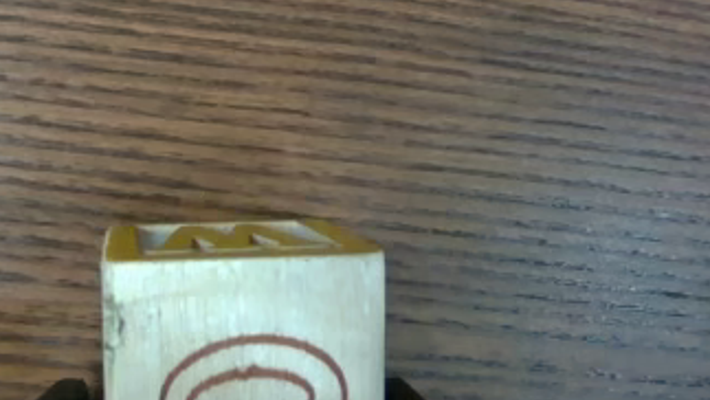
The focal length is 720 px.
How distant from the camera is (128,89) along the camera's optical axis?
96mm

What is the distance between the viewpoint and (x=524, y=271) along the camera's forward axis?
11.7cm

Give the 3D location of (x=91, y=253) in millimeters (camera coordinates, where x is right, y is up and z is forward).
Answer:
(-37, -8, 97)

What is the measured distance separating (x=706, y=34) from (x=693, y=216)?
2.9 centimetres

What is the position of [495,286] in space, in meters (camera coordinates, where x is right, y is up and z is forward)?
(0.021, -0.013, 0.115)

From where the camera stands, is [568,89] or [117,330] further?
[568,89]

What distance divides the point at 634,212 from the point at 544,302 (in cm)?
2.1

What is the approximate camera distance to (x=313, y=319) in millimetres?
79

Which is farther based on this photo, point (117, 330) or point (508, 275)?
point (508, 275)

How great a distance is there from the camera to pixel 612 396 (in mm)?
123

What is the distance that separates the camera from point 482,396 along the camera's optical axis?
0.12 m

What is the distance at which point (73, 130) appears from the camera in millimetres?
95

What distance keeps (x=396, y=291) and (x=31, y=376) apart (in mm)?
55

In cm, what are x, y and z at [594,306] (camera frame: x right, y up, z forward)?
(3.7, -1.7, 12.1)

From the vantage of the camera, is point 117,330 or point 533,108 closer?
point 117,330

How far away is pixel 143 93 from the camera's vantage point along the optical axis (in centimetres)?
9.7

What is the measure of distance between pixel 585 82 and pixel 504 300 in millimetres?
36

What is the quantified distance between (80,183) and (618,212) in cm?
8.3

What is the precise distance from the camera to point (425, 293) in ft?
0.37

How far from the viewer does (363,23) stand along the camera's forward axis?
10.5 cm

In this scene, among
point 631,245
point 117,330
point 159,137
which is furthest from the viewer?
point 631,245

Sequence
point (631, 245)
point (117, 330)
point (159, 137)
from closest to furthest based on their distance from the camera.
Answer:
point (117, 330) → point (159, 137) → point (631, 245)

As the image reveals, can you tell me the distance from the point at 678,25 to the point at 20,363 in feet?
0.37
